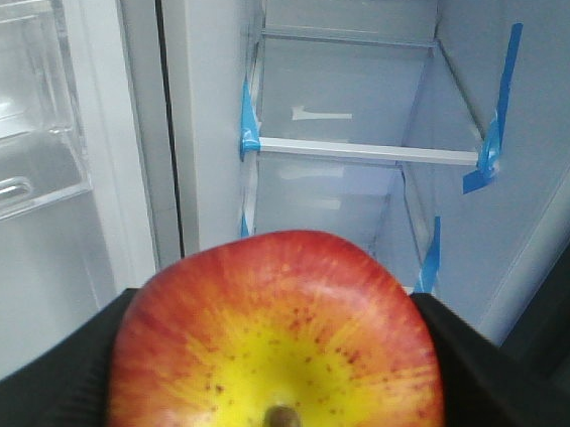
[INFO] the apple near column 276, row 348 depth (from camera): 9 cm
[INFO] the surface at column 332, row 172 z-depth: 102 cm
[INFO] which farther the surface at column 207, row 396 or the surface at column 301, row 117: the surface at column 301, row 117
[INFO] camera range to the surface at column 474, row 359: 9 cm
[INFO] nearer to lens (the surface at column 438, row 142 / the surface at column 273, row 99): the surface at column 438, row 142
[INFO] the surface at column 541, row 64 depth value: 51 cm
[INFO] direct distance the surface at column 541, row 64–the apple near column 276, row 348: 52 cm
